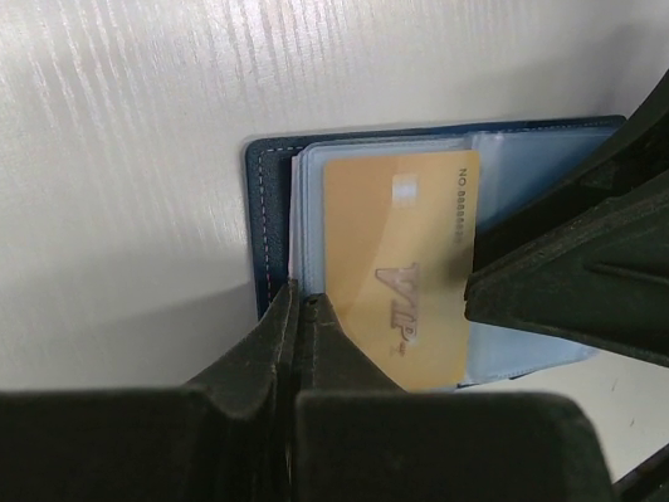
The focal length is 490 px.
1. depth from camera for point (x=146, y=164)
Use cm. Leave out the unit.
12.7
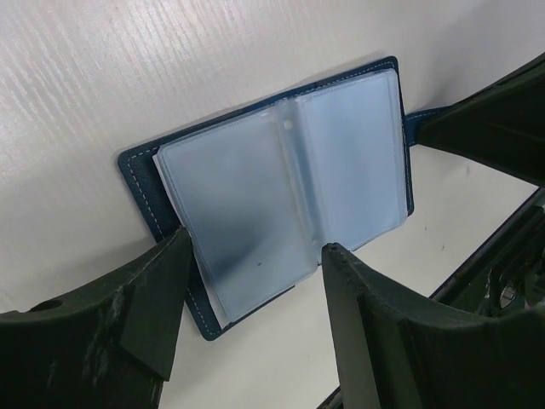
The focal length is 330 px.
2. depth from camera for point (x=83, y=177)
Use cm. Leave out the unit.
13.0
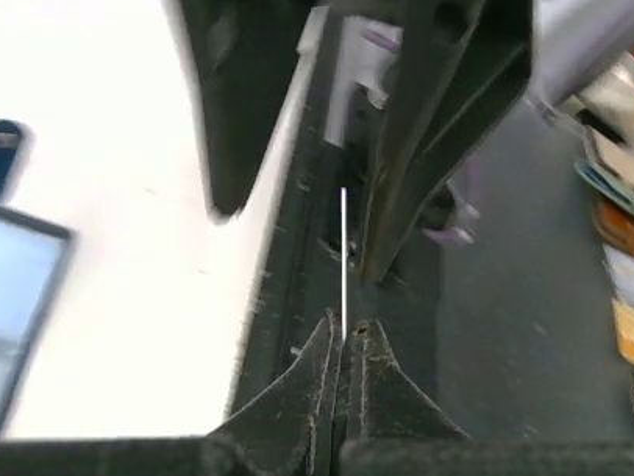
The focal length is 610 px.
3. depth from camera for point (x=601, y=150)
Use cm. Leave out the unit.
79.7
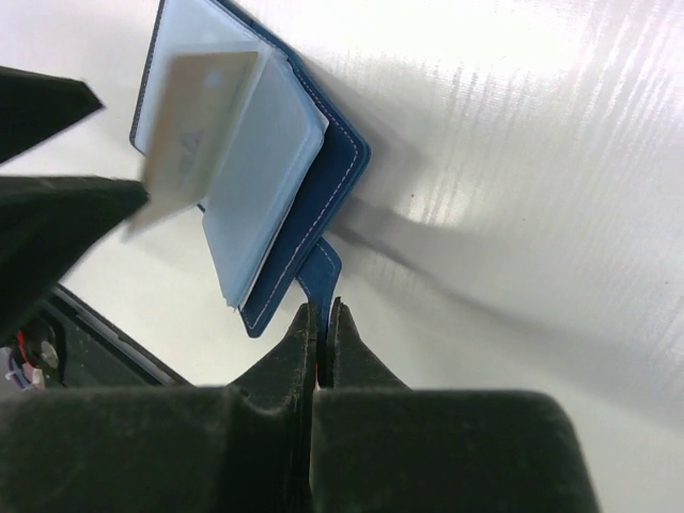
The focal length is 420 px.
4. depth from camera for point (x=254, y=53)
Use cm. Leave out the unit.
16.7
